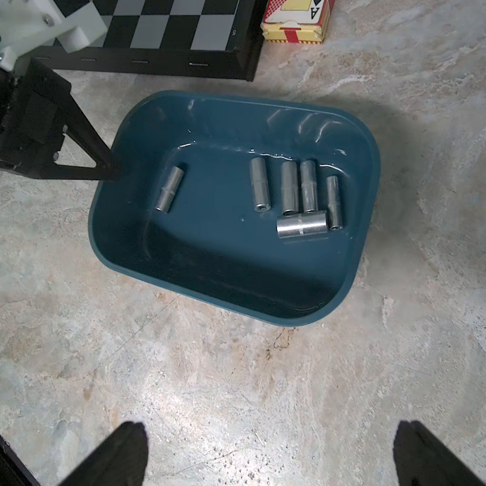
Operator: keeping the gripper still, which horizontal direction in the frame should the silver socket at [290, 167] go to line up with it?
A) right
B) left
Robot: B
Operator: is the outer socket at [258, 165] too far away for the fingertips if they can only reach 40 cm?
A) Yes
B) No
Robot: B
